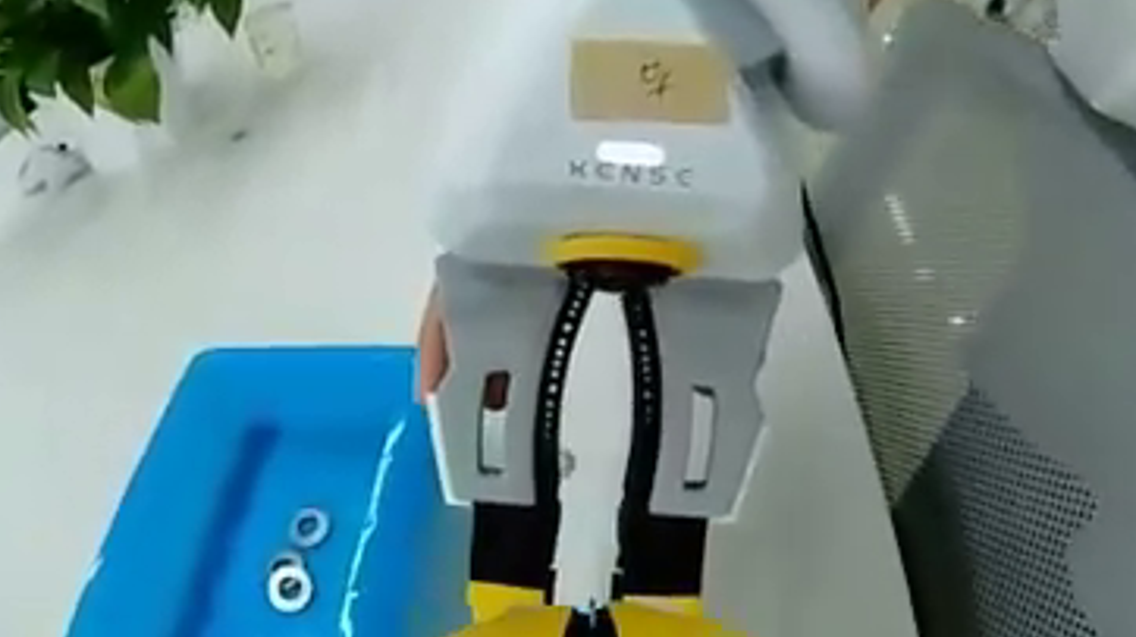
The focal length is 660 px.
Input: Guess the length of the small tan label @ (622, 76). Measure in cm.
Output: 2.6 cm
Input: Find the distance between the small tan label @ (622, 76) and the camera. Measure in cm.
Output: 10.3 cm
